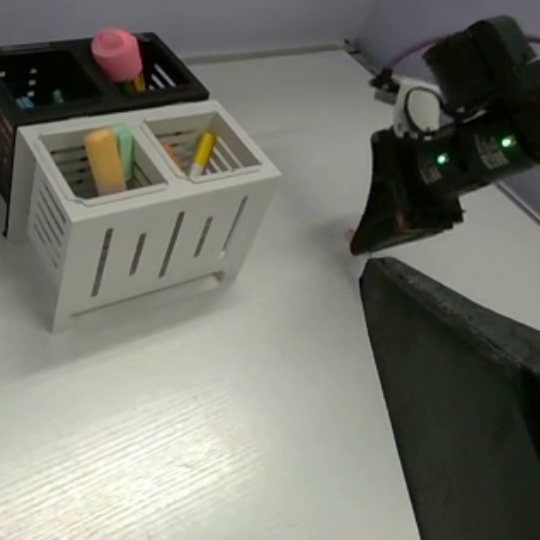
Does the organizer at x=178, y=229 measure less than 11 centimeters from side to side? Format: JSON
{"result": false}
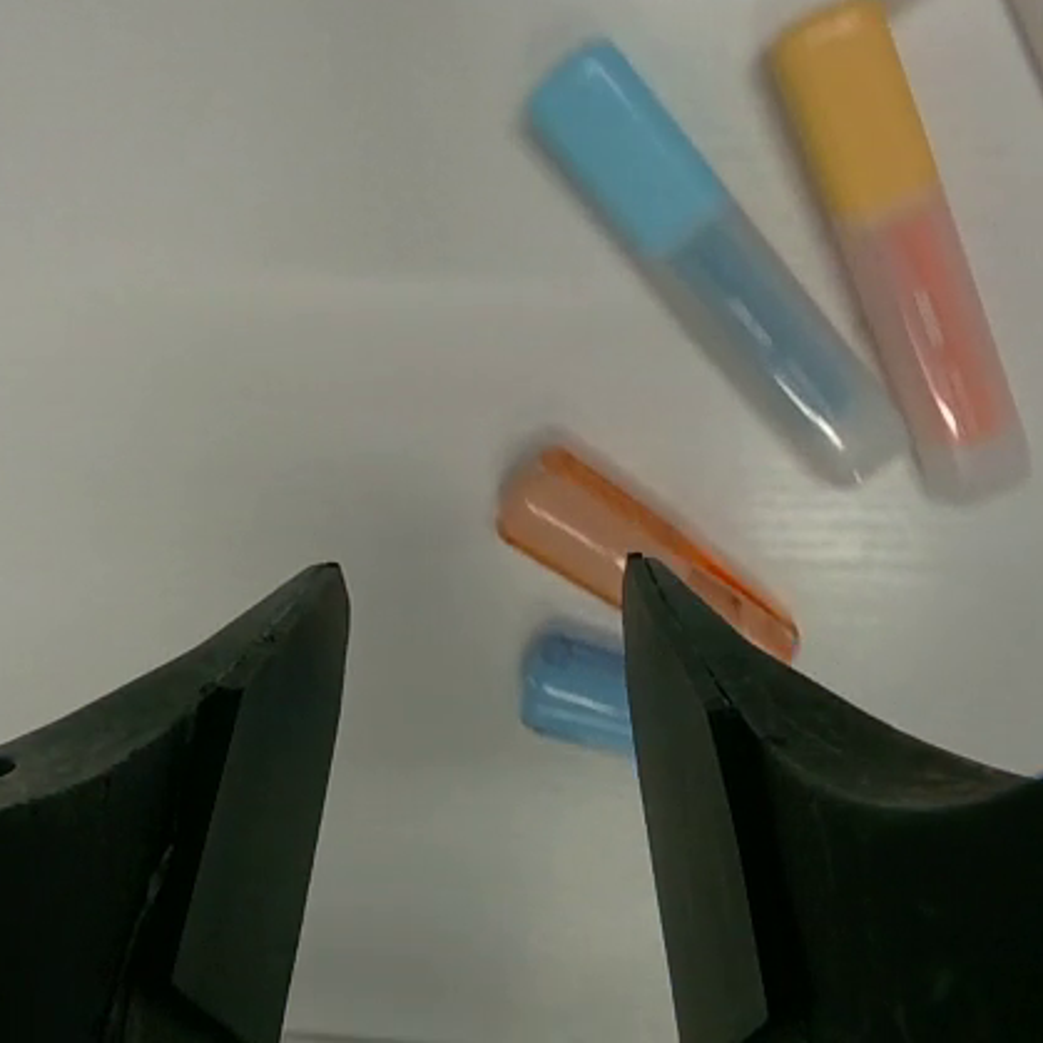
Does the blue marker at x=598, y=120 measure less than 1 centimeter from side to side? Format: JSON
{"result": false}
